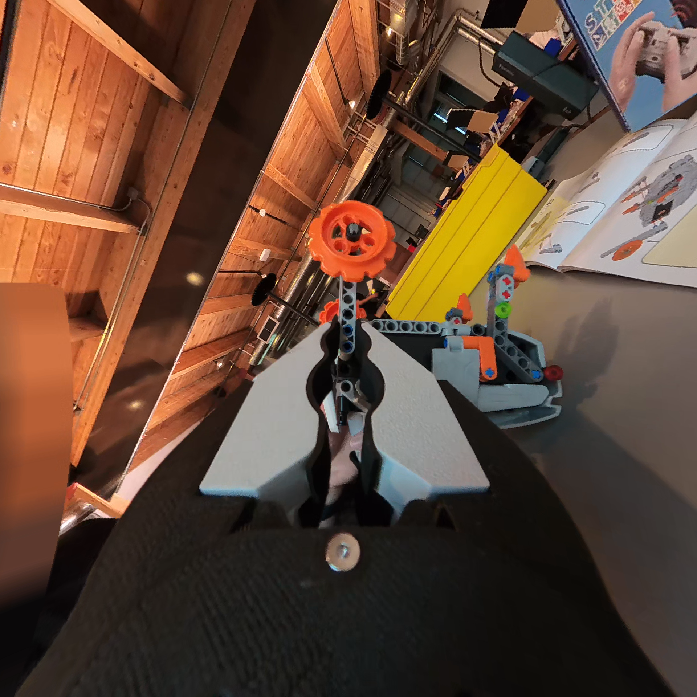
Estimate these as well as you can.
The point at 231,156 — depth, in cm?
That's 270.2 centimeters.
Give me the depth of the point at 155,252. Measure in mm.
Somewhere near 3029 millimeters.
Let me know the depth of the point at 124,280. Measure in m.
3.120 meters or so.
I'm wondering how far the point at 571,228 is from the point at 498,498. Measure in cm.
Estimated: 28.5 centimeters.
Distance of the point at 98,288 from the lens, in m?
The point at 98,288 sits about 3.196 meters away.
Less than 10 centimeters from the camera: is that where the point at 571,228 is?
no
